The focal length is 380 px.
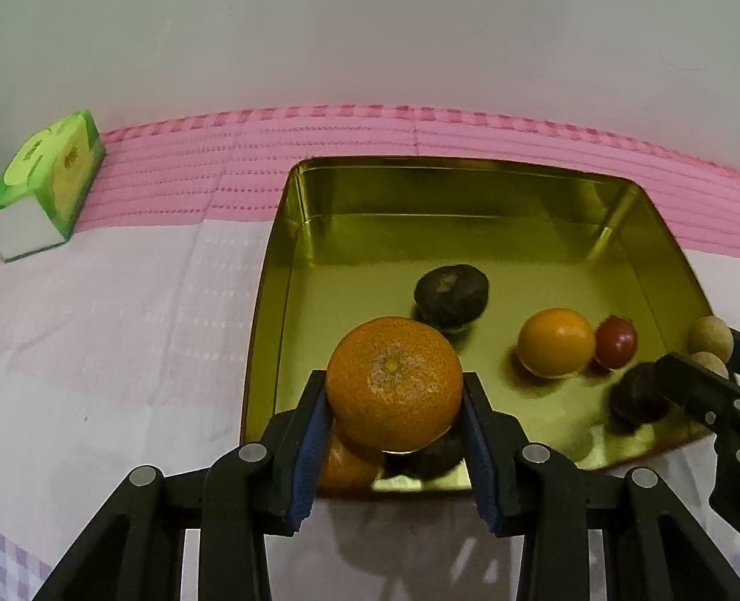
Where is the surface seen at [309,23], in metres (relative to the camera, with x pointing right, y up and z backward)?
(-0.057, 0.241, -0.264)

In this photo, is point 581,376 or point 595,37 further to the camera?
point 595,37

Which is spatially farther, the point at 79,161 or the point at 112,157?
the point at 112,157

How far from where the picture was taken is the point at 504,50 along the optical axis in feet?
0.895

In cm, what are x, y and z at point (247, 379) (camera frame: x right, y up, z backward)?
(-4.6, -3.0, -13.4)

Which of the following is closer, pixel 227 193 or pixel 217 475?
pixel 217 475

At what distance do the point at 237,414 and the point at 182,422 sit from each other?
0.031 m

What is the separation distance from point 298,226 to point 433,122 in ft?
0.579

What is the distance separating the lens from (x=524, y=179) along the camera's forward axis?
21.8 cm

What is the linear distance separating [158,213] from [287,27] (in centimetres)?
19.6

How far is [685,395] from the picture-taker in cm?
10.3

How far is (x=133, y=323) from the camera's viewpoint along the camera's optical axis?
0.667 ft

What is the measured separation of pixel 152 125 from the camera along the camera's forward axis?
1.084 ft

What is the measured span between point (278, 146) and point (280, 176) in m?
0.042

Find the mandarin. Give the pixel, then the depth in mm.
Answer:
[393, 383], 97 mm

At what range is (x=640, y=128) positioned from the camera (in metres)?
0.310

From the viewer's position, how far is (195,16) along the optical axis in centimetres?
24.8

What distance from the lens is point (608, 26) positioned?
0.754 ft
